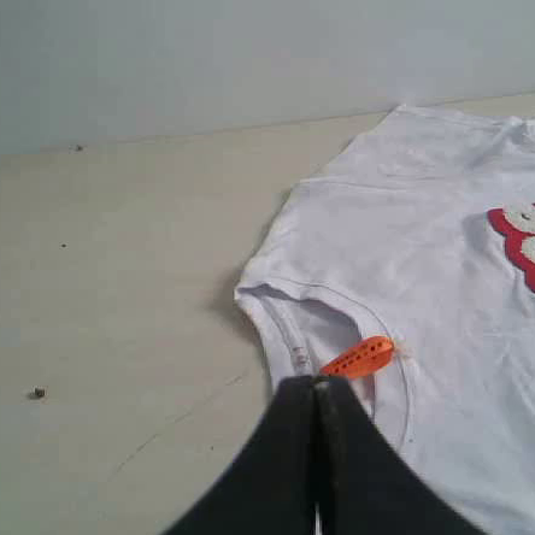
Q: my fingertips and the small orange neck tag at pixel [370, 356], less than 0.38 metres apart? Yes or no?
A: Yes
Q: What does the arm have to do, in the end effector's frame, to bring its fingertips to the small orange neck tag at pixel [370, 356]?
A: 0.035 metres to the right; 0.102 metres down; 0.207 metres forward
